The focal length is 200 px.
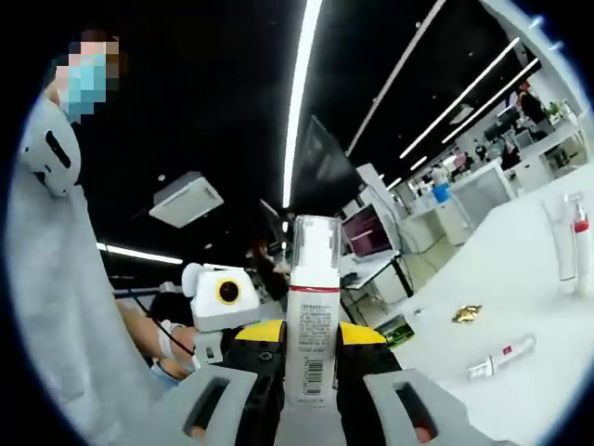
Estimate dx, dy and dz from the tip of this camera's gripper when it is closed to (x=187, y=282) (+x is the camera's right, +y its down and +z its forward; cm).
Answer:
(-14.7, -0.1, 5.7)

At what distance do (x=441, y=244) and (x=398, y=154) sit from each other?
311.4 centimetres

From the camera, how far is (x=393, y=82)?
2.260m

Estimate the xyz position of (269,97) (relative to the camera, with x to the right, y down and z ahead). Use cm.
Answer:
(-47.1, -159.6, 187.5)

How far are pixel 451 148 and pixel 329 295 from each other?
22.448 feet

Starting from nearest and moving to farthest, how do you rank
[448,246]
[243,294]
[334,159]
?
[243,294] → [334,159] → [448,246]

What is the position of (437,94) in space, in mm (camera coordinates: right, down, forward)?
(2738, -2966, 2735)

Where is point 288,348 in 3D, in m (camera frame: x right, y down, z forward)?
(-0.012, 0.066, 0.097)

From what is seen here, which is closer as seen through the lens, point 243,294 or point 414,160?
point 243,294

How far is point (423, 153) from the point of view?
4.962 m

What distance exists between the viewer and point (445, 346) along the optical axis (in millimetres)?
274

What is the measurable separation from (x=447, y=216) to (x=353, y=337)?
3.099 m

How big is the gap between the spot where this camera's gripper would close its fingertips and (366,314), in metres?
2.451

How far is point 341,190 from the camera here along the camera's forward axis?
0.814m

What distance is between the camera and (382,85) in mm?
2315

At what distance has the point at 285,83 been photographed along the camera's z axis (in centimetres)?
176.9

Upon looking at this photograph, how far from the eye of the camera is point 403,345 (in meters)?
0.373

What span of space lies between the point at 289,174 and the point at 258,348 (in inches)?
136.88

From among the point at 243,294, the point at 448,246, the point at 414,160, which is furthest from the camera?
the point at 414,160

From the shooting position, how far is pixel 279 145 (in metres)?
2.773

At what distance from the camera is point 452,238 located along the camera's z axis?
98.31 inches

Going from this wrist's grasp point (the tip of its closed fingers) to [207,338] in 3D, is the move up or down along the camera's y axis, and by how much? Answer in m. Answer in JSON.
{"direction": "down", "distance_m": 0.048}

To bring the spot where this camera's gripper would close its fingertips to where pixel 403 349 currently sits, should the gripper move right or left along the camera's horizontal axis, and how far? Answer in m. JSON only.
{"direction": "right", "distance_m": 0.202}

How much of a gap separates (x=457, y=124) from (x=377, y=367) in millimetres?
6698

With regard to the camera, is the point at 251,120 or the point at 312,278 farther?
the point at 251,120

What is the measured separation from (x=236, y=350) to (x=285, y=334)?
1.28 inches
